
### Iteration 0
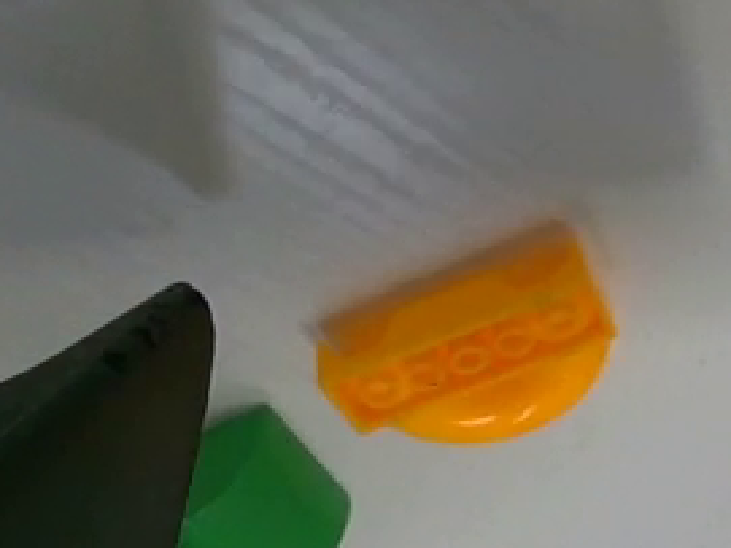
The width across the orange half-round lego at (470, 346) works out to 3.2 cm.
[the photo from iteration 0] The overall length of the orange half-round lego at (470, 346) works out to 4.8 cm.

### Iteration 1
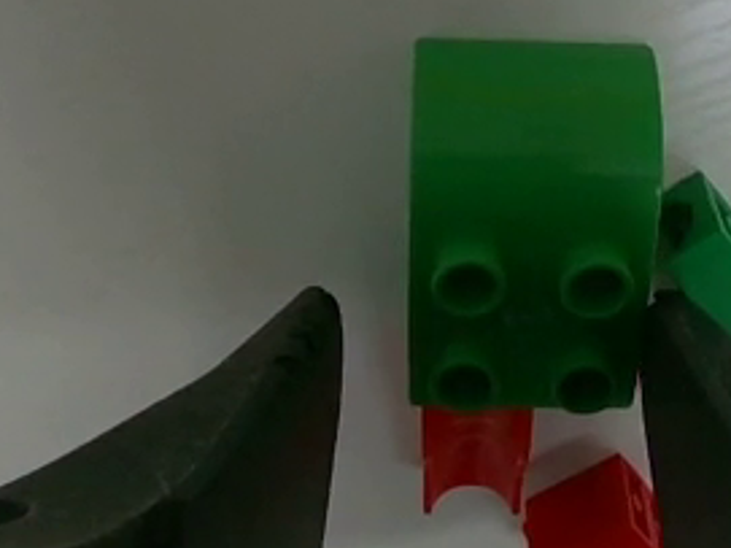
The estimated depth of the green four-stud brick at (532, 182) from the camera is 12.7 cm.
